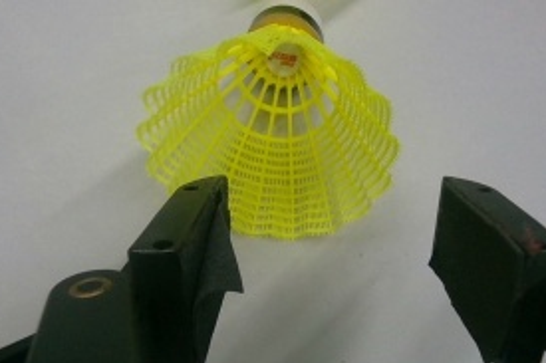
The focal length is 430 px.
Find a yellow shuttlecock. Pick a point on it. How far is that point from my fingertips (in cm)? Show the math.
Where the fingertips would meet: at (331, 219), depth ≈ 10.8 cm
Yellow shuttlecock: at (269, 118), depth ≈ 14.6 cm
Forward = object depth - fingertip depth = 14.6 - 10.8 = 3.8 cm
Right of the fingertips ≈ -1.9 cm
Down from the fingertips ≈ -3.6 cm
Total distance = √(forward² + right² + down²) = √(3.8² + (-1.9)² + (-3.6)²) = 5.6 cm
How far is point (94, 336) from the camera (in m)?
0.061
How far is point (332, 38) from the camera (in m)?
0.175
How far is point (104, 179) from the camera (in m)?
0.133
